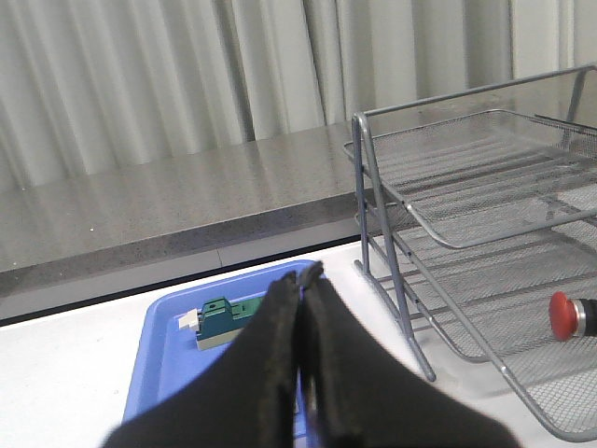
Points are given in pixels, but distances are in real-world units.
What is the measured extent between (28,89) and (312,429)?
53.73 inches

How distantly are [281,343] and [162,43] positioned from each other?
1.238 m

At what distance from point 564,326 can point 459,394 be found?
0.145 m

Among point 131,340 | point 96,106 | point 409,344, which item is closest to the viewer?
point 409,344

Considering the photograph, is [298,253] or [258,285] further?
[298,253]

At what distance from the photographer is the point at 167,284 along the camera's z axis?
2.561 ft

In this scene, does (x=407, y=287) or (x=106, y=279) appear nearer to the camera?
(x=407, y=287)

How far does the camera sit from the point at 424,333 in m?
0.550

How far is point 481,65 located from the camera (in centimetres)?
136.3

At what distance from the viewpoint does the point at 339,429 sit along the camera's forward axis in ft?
0.201

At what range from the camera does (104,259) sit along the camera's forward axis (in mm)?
744

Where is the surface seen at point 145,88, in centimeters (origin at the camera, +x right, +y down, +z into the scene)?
(-41.8, -31.2, 124.7)

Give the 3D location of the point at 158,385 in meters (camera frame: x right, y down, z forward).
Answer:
(-0.165, 0.214, 0.540)

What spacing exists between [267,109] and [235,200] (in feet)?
1.751

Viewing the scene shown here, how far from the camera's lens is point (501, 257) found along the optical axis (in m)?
0.645

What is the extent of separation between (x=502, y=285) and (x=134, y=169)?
0.976 m

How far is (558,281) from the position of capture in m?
0.570

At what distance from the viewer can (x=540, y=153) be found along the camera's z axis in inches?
23.79

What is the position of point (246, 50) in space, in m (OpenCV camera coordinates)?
(-0.142, -0.411, 1.236)

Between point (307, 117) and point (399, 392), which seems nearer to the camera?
point (399, 392)

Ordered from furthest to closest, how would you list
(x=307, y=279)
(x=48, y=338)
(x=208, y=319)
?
(x=48, y=338) → (x=208, y=319) → (x=307, y=279)

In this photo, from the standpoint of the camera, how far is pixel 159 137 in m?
1.299

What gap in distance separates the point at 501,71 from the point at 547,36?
147 mm
